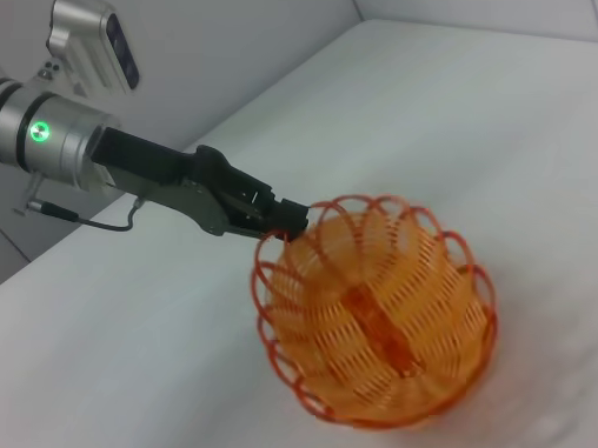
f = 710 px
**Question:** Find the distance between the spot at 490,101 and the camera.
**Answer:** 71.4 cm

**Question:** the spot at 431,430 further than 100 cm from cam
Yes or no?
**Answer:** no

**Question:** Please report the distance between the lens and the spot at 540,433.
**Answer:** 41.7 cm

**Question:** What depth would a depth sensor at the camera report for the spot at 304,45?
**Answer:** 106.6 cm

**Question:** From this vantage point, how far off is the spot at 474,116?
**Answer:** 70.7 cm

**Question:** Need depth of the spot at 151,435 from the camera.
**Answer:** 58.4 cm

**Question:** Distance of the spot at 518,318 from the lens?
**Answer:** 48.9 cm

